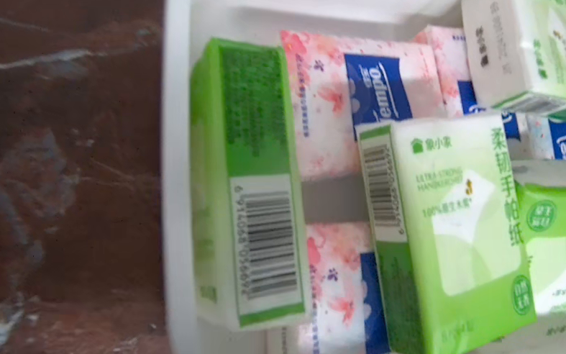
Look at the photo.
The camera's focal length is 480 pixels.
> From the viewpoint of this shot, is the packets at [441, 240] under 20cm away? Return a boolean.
true
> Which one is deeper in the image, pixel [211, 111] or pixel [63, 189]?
pixel [63, 189]
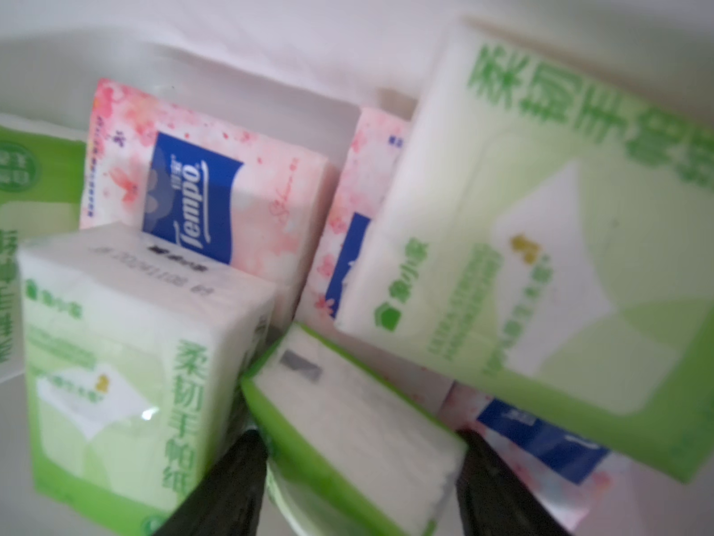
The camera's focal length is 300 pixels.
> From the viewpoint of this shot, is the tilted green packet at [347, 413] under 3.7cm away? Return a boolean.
false
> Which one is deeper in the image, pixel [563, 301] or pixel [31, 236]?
pixel [31, 236]
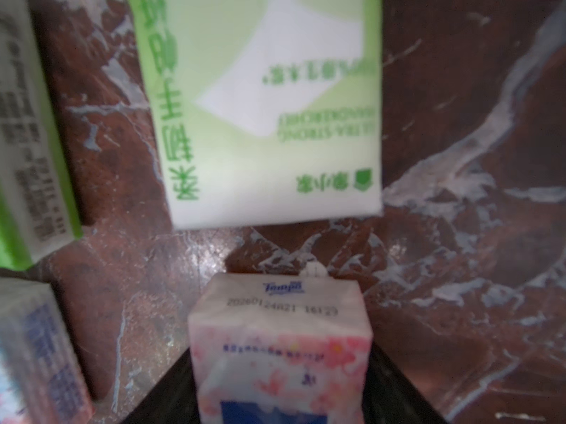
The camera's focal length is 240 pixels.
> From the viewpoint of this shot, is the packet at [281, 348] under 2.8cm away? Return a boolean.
false
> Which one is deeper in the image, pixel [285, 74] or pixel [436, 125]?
pixel [436, 125]
